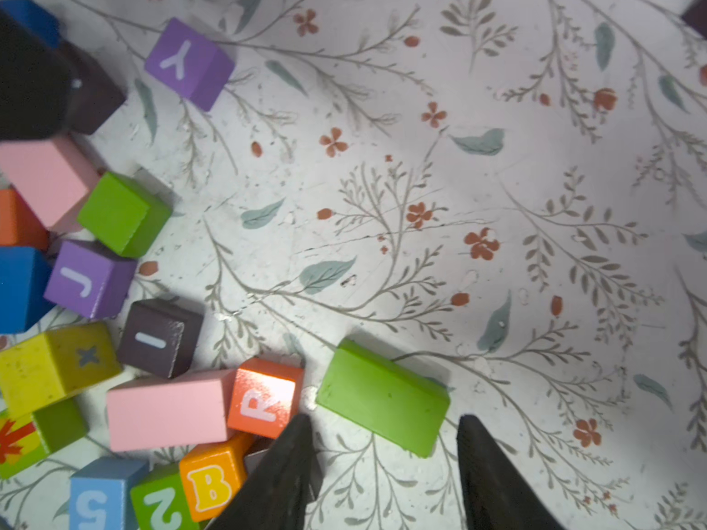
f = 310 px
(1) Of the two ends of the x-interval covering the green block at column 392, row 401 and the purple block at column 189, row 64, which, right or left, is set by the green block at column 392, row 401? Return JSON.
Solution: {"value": "right"}
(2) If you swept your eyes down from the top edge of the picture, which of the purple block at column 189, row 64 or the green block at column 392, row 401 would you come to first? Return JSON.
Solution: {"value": "the purple block"}
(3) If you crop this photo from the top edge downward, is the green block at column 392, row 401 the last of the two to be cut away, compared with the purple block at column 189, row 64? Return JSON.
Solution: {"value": "yes"}
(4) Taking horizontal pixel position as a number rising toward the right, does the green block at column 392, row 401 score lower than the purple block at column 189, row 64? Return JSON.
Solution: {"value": "no"}
